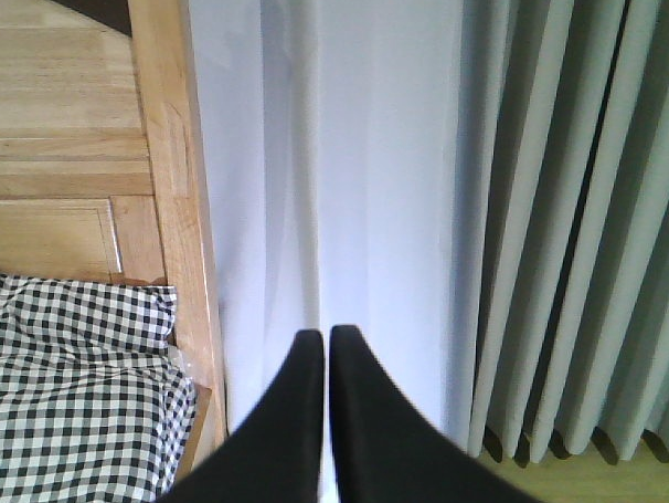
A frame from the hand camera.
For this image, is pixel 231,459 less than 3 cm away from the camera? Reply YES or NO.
NO

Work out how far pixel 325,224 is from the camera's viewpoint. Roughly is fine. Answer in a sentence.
Pixel 325,224 sits about 86 cm away.

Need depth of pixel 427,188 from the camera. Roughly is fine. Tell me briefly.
89 cm from the camera.

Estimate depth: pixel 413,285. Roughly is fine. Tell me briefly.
Roughly 95 cm from the viewpoint.

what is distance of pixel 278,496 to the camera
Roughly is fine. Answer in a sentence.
Its depth is about 6 cm.

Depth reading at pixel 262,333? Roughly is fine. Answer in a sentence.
I'd say 98 cm.

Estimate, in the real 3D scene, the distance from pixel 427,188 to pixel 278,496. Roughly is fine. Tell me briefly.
Estimated: 85 cm.

